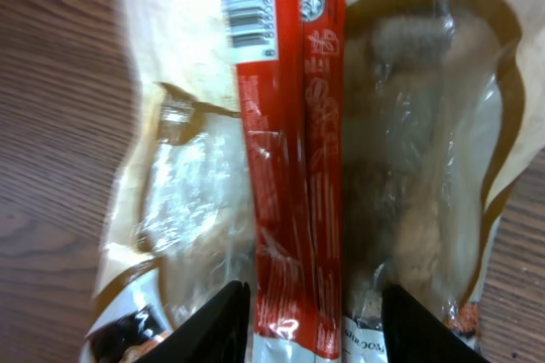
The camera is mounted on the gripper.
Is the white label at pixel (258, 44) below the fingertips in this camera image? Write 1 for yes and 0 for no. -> 0.
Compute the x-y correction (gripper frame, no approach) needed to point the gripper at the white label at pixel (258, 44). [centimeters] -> The sideways and vertical offset from the gripper's axis to the white label at pixel (258, 44) is 1.5 centimeters left and 6.8 centimeters up.
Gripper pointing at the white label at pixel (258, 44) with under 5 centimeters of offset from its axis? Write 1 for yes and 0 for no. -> 0
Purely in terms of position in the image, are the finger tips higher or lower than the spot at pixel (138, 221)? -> In the image, the finger tips appear lower than the spot at pixel (138, 221).
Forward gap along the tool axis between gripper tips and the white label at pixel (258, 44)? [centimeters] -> Along the gripper's pointing direction, the white label at pixel (258, 44) lies ahead of the fingertips by 1.6 centimeters.
